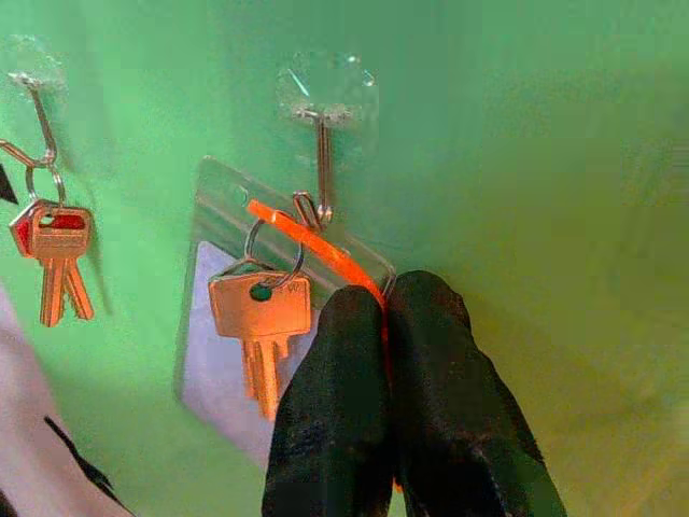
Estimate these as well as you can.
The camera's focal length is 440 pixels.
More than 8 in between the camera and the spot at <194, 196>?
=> nope
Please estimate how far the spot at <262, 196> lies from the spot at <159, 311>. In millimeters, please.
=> 85 mm
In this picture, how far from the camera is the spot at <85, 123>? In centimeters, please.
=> 14.9 cm
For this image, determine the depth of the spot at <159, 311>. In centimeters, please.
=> 17.6 cm
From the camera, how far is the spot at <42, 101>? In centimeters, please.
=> 15.5 cm
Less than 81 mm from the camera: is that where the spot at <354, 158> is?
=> nope
